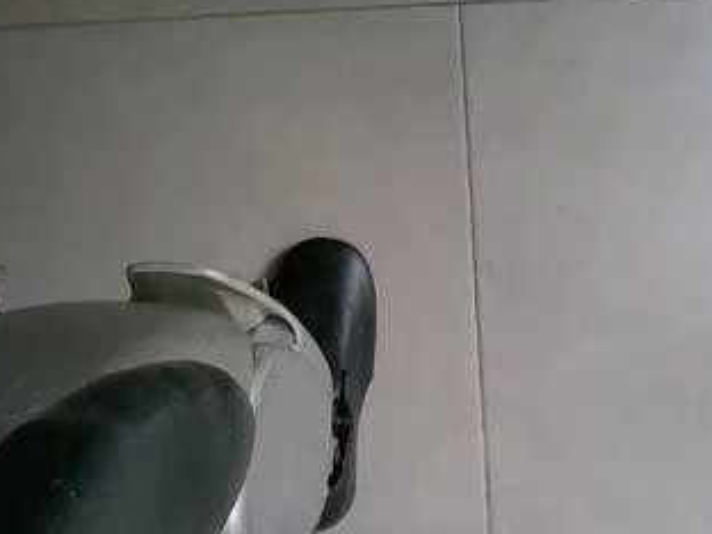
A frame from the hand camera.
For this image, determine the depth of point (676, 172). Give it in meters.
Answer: 0.629
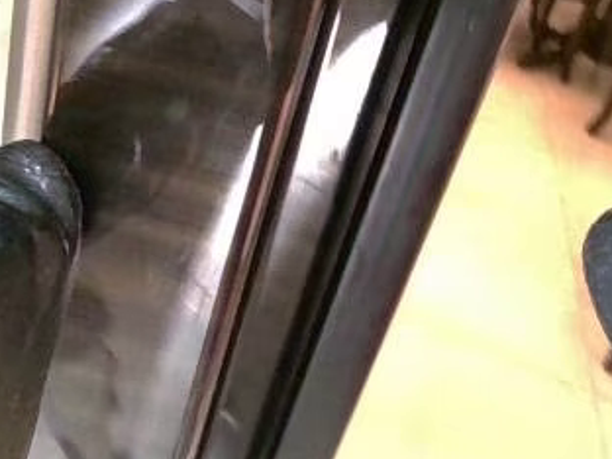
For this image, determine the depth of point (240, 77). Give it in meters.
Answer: 0.096
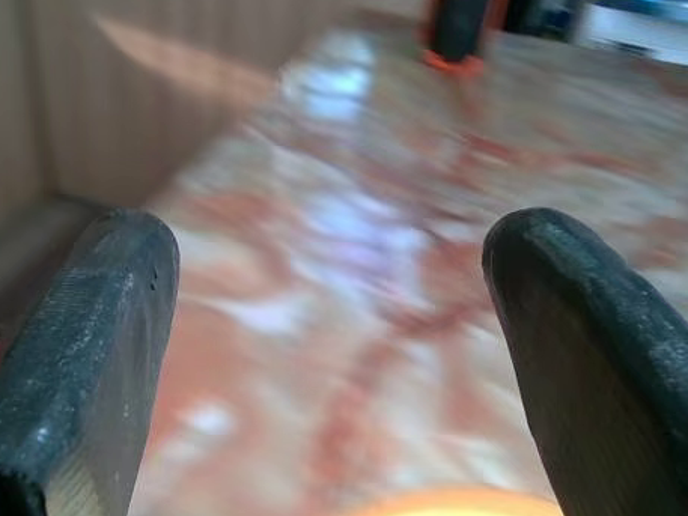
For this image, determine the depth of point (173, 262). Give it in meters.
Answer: 0.097
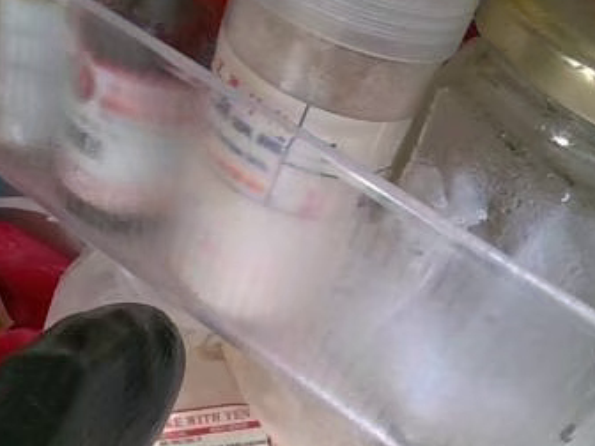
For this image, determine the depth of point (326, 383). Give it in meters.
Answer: 0.164
